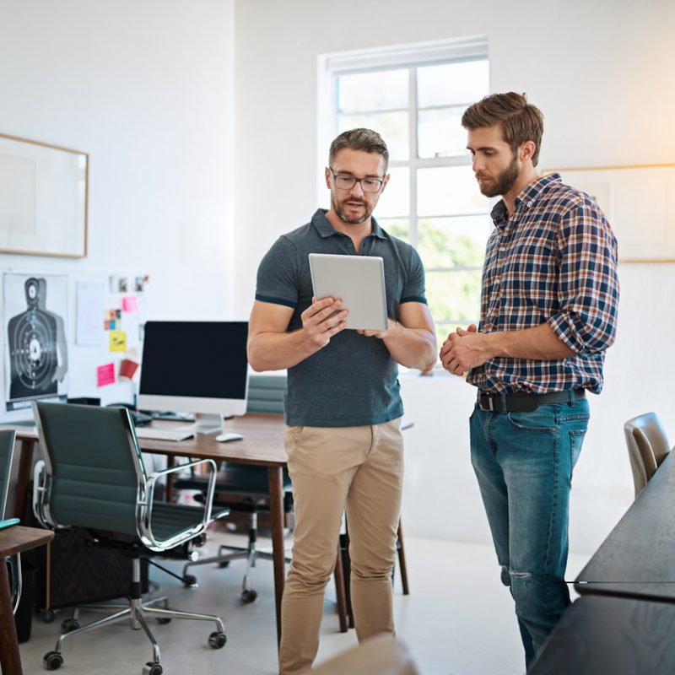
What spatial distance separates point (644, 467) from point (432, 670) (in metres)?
1.11

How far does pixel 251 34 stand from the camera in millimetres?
4883

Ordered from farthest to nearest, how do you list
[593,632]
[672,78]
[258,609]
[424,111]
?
[424,111] → [672,78] → [258,609] → [593,632]

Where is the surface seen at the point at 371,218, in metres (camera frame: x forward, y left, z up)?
(2.34, -0.10, 0.34)

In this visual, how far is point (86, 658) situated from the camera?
2814 millimetres

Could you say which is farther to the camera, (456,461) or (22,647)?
(456,461)

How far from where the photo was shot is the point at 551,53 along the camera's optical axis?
418 centimetres

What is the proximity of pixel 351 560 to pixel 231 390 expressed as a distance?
1.24m

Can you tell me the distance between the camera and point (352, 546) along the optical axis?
231 centimetres

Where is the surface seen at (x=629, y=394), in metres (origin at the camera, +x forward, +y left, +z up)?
(4.09, -1.47, -0.29)

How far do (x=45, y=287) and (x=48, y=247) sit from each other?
0.56 feet

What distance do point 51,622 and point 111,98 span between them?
2.36m

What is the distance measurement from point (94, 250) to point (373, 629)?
2.28 meters

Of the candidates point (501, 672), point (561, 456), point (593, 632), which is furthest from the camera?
point (501, 672)

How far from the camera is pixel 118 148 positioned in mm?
3930

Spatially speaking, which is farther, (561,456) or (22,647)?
(22,647)

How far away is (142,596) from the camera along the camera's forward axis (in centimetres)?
333

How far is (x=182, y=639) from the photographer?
9.82 feet

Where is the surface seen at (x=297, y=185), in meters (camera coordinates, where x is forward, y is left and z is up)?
(4.79, 0.24, 0.90)

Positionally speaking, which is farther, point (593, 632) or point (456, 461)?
point (456, 461)

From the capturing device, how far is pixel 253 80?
193 inches

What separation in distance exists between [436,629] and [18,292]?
2.15 meters

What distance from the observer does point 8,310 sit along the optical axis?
3289mm
